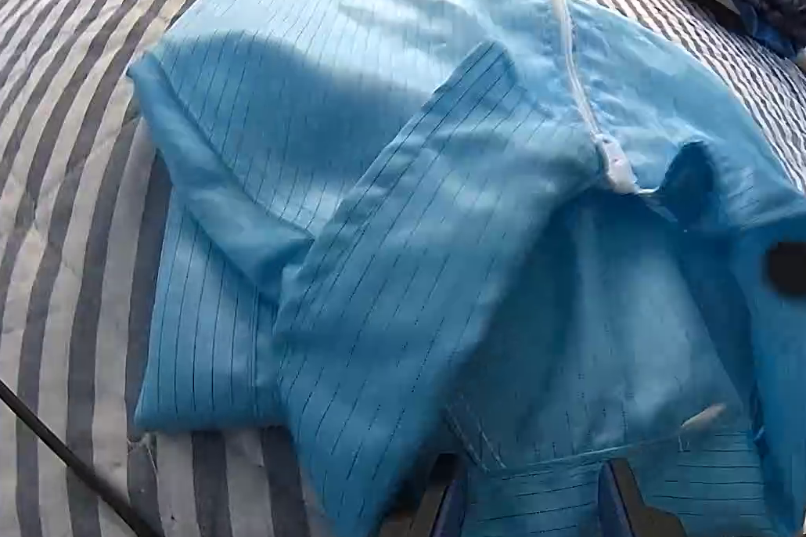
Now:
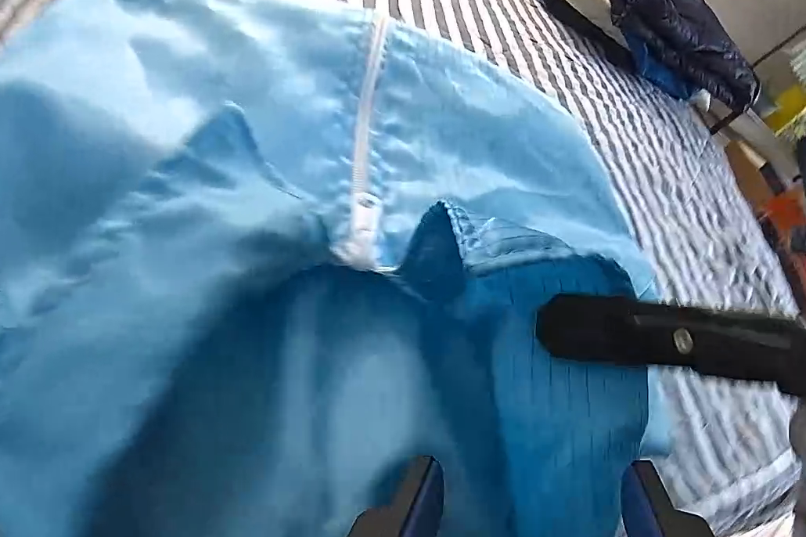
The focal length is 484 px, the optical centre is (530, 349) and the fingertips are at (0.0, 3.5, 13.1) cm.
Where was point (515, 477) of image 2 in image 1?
[760, 368]
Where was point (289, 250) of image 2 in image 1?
[579, 173]
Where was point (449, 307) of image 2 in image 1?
[695, 223]
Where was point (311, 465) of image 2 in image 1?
[610, 358]
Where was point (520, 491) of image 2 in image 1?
[766, 379]
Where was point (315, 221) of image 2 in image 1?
[594, 150]
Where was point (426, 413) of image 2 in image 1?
[690, 313]
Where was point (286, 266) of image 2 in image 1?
[574, 187]
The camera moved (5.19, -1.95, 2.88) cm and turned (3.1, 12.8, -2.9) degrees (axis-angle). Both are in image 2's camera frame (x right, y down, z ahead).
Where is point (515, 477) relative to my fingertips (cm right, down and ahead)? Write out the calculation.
In image 1: (760, 368)
Lens distortion: too large to triangulate
Estimated depth ≈ 14.3 cm
Right of the camera = (x - centre x) × depth / focal length = (515 - 530) × 14.3 / 484 = -0.4 cm
Down from the camera = (y - centre y) × depth / focal length = (477 - 349) × 14.3 / 484 = 3.8 cm
From the fingertips = (right, down, depth) - fingertips = (-0.4, 3.8, 14.3) - (0.0, 3.5, 13.1) = (-0.4, 0.3, 1.2) cm
Between the fingers? maybe
